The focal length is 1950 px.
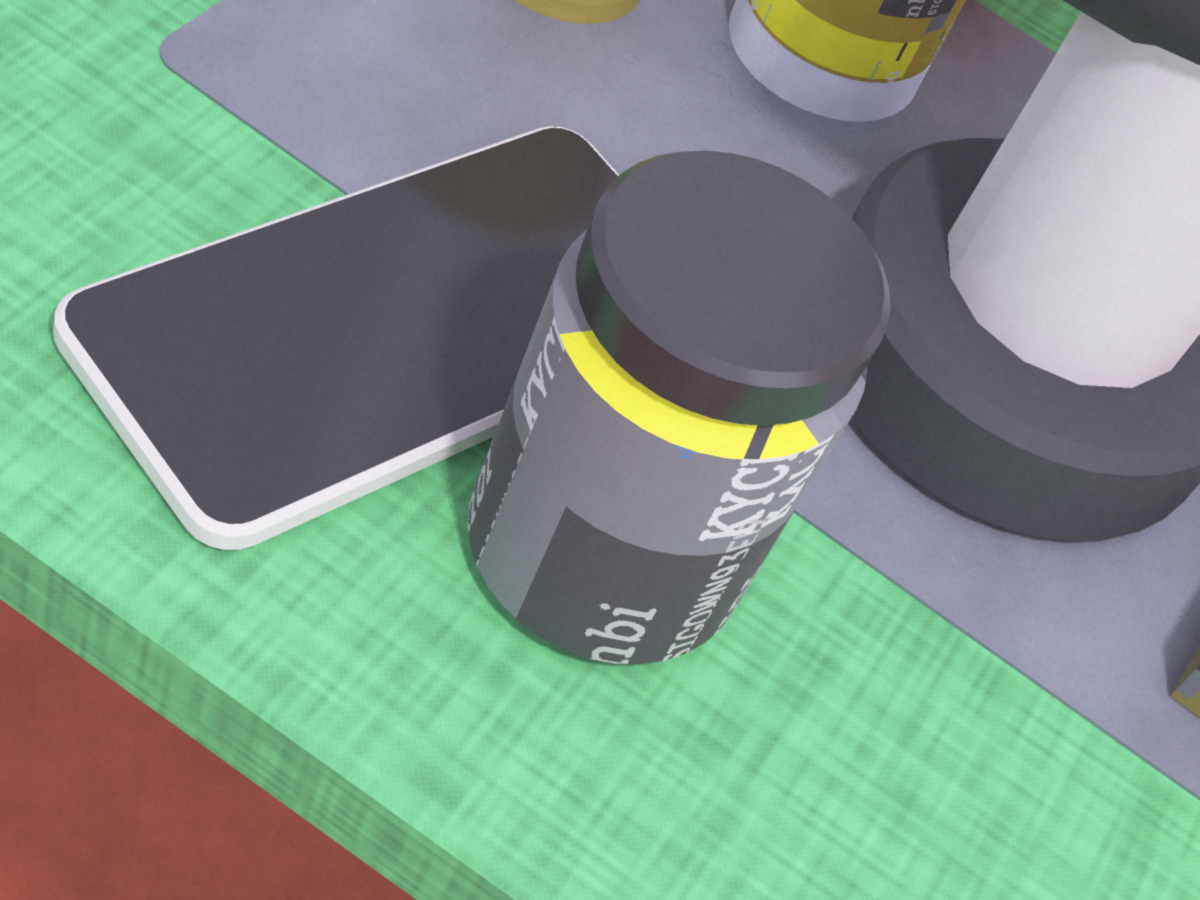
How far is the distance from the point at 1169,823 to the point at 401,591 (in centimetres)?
17.9

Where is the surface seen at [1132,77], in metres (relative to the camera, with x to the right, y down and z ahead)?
(0.110, -0.077, 0.403)

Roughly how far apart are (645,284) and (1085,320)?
0.140m

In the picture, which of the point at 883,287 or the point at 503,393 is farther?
the point at 503,393

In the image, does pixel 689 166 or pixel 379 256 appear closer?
pixel 689 166

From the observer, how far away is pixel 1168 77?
0.397 meters

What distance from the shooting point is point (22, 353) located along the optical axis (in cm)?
42.6

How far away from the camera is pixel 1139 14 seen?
386mm

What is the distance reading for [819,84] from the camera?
0.540 m

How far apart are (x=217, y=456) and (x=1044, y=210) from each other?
190 millimetres

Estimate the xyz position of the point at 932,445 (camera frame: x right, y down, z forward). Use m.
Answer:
(0.078, -0.001, 0.459)

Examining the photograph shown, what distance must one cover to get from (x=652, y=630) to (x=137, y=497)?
0.112m

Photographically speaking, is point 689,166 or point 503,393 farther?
point 503,393

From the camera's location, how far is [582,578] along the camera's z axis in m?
0.392

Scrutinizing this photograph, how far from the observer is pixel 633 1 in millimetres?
548

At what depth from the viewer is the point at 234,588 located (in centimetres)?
40.5

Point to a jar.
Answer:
[674, 404]

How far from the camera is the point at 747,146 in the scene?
532 millimetres
